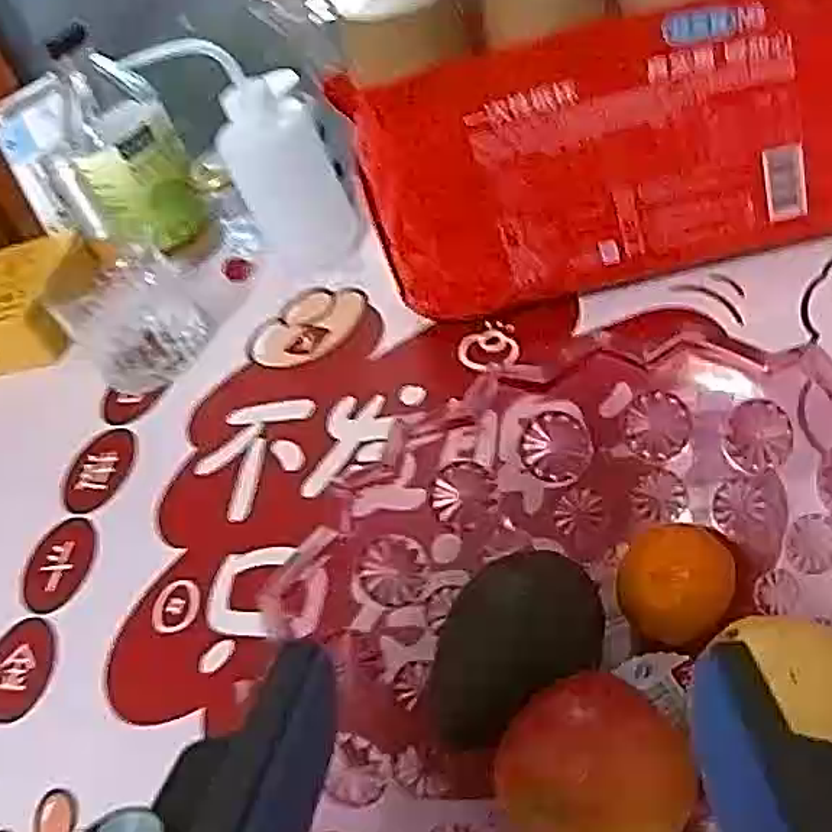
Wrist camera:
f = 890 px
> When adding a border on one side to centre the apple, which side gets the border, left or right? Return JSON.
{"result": "right"}
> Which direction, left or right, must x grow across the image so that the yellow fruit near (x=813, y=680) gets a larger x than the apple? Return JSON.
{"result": "right"}
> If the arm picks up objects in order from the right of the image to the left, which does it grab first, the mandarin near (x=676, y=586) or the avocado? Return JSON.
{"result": "the mandarin"}
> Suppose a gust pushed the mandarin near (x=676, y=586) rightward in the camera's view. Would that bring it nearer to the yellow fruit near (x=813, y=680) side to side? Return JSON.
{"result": "yes"}
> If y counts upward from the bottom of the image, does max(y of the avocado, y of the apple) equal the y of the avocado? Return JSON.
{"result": "yes"}
